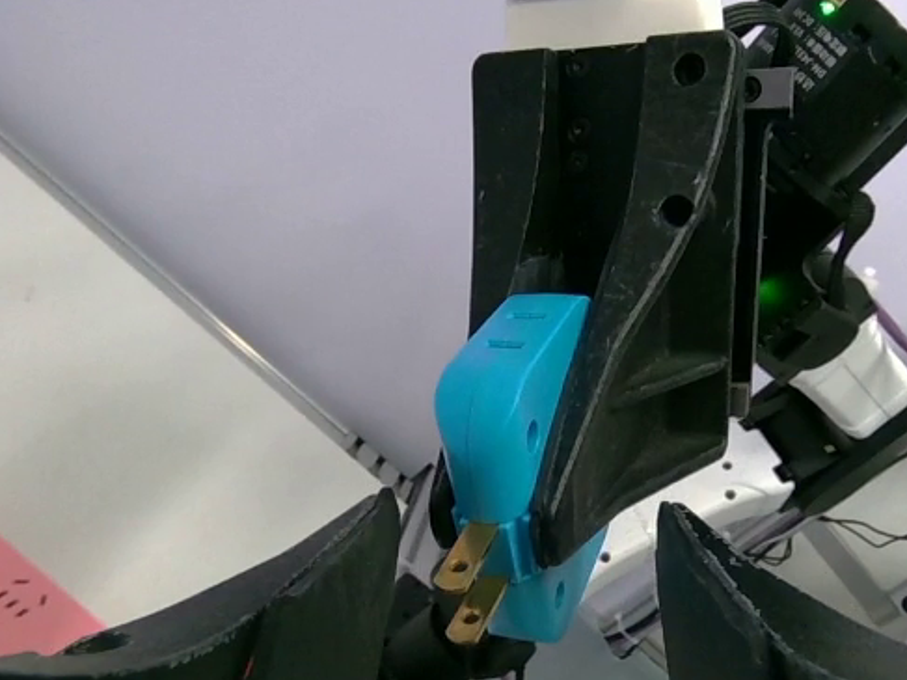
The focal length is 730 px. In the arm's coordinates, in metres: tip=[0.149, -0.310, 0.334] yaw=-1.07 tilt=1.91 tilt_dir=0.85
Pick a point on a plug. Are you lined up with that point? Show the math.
Plug: pixel (513, 444)
Where the gripper would land if it went straight down: (527, 514)
Gap right in the picture ≈ -0.018 m
Gap up in the picture ≈ -0.015 m (measured in the arm's xy plane; from this camera angle, the point appears above the landing spot)
Picture right, in the arm's axes = (cos(yaw), sin(yaw)) = (cos(-1.07), sin(-1.07)) = (0.480, -0.877)
Picture up, in the arm's axes = (-sin(yaw), cos(yaw)) = (0.877, 0.480)
Move = gap right × picture right + gap up × picture up = -0.018 × (0.480, -0.877) + (-0.015) × (0.877, 0.480) = (-0.022, 0.009) m
Target = tip + move = (0.149, -0.310) + (-0.022, 0.009) = (0.127, -0.301) m
Distance to move = √((-0.022)² + 0.009²) = 0.024 m
Lined up (within 0.02 m)? 0.024 ≥ 0.02, so no
